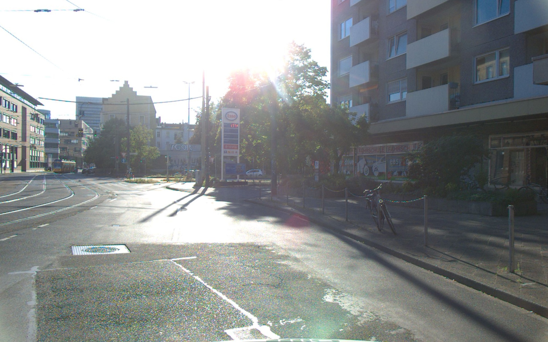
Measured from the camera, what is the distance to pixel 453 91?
26.4 metres

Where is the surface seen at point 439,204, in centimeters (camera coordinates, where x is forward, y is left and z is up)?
(1645, -574, -123)

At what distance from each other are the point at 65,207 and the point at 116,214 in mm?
3842

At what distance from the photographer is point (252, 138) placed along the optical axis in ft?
167

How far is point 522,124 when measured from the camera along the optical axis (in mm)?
20437

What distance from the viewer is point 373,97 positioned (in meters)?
34.1

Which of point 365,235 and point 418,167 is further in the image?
point 418,167

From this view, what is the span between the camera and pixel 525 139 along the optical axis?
2036 cm

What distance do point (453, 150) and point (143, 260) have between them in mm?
12782

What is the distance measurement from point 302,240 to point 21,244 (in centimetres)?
576

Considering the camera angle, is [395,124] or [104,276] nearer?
[104,276]

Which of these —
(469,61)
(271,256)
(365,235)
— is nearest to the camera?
(271,256)

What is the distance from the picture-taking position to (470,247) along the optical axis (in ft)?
29.3

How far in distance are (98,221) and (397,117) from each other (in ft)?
68.1

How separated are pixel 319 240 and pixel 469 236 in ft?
10.8

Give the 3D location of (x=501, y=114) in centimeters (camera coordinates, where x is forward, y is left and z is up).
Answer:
(1972, -953, 221)

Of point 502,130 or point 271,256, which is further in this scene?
point 502,130

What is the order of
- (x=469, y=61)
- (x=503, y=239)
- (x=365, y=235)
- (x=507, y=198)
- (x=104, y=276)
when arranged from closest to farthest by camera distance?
(x=104, y=276)
(x=503, y=239)
(x=365, y=235)
(x=507, y=198)
(x=469, y=61)

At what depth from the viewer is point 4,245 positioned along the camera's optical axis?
28.4ft

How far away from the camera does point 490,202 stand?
46.9 ft

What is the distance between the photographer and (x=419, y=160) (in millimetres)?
17609

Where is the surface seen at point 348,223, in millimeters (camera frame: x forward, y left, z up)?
(12898, -1960, -1483)

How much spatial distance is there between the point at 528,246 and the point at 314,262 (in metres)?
4.26
